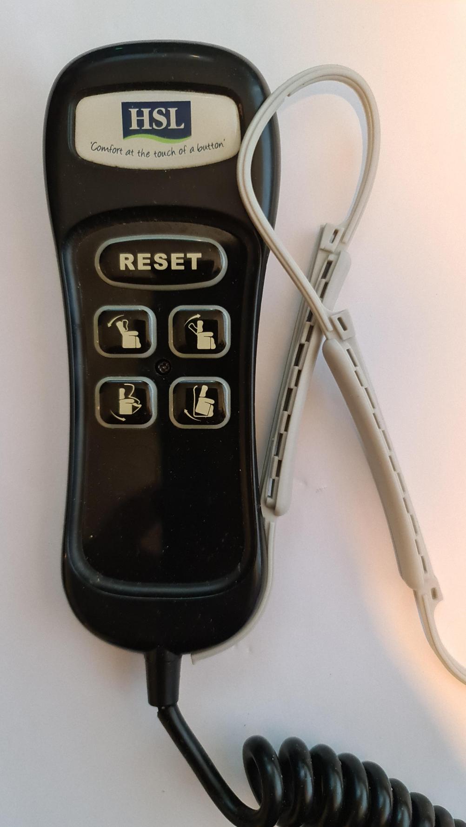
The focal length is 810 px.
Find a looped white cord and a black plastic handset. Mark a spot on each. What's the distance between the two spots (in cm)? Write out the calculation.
Looped white cord: at (361, 192), depth ≈ 21.3 cm
Black plastic handset: at (161, 339), depth ≈ 21.0 cm
Gap across the image ≈ 6.5 cm
Depth gap = 21.3 − 21.0 = 0.3 cm
Total distance = √(gap across the image² + depth gap²) = √(6.5² + 0.3²) = 6.5 cm
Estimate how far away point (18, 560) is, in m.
0.226
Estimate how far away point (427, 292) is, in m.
0.225
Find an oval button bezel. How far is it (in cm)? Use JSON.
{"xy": [164, 237], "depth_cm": 20.8}
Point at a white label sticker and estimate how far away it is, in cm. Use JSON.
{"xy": [156, 129], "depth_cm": 20.5}
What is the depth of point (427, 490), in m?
0.225
